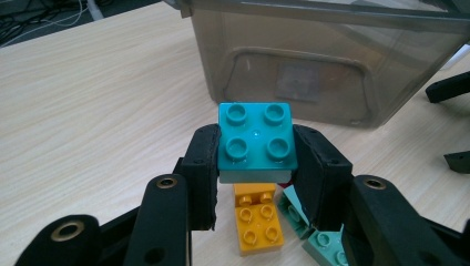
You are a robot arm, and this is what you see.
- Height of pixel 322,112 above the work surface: 21 mm
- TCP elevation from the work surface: 107 mm
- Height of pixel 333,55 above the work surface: 90 mm
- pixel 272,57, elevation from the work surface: 81 mm
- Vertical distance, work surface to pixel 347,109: 31 mm
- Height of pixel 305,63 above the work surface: 80 mm
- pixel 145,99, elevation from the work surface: 0 mm
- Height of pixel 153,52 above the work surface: 0 mm
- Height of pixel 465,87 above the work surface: 29 mm
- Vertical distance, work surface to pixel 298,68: 73 mm
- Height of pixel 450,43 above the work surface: 110 mm
